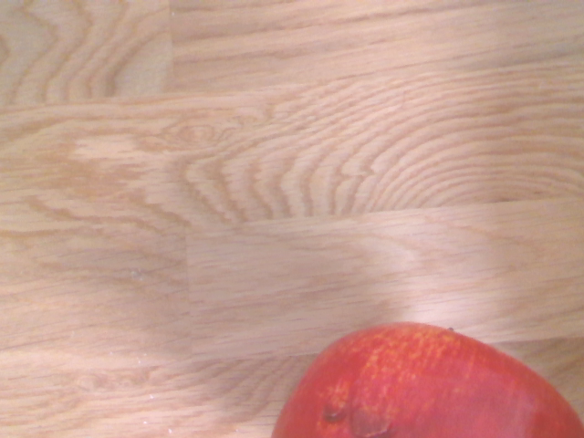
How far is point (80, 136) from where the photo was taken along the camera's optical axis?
7.61 inches

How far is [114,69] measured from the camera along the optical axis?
0.194 meters

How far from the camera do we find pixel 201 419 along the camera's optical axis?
0.189m

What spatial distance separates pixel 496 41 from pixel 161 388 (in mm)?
165

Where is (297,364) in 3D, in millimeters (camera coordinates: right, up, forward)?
(1, -52, 189)

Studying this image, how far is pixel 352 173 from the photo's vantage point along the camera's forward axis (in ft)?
0.627

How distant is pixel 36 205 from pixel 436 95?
0.143 metres

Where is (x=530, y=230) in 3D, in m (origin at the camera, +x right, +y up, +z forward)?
(0.080, -0.006, 0.189)

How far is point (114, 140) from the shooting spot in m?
0.193

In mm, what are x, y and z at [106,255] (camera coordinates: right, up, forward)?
(-64, -14, 192)

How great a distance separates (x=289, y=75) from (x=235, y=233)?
0.190 ft

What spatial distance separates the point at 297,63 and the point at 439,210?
7.1cm

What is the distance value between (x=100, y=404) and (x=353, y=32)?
0.506 ft

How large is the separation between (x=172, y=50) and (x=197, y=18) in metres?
0.014

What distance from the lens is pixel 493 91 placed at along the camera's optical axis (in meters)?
0.191

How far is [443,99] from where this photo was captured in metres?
0.191

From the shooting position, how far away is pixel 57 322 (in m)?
0.191

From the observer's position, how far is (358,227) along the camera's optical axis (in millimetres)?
190
